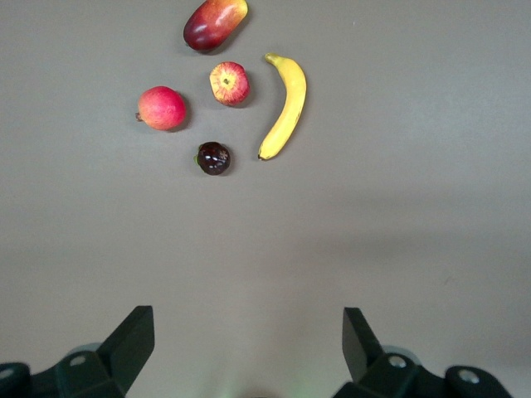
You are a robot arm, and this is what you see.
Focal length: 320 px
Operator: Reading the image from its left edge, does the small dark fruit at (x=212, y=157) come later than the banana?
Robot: no
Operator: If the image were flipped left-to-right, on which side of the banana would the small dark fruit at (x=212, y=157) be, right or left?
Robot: right
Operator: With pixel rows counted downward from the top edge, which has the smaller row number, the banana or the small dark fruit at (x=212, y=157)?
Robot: the banana
